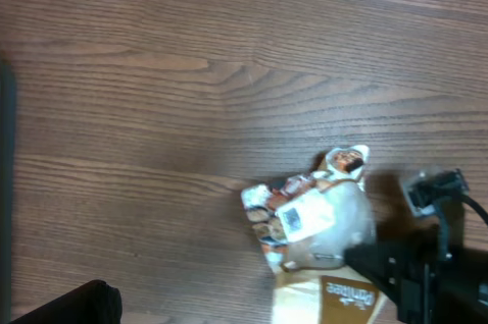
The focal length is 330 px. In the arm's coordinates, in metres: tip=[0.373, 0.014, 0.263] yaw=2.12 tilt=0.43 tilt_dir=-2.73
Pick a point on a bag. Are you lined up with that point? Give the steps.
Bag: at (319, 220)
Spot straight below the gripper: (257, 209)
Gap right in the picture: about 0.061 m
Gap up in the picture: about -0.009 m
Picture right, in the arm's axes = (cos(yaw), sin(yaw)) = (cos(2.12), sin(2.12)) = (-0.522, 0.853)
Picture up, in the arm's axes = (-sin(yaw), cos(yaw)) = (-0.853, -0.522)
Move = gap right * picture right + gap up * picture up = 0.061 * (-0.522, 0.853) + (-0.009) * (-0.853, -0.522) = (-0.024, 0.057) m
Goal = tip + move = (0.373, 0.014) + (-0.024, 0.057) = (0.349, 0.071) m
Length of the move = sqrt((-0.024)^2 + 0.057^2) = 0.062 m
Lined up (within 0.02 m)? 0.062 >= 0.02, so no
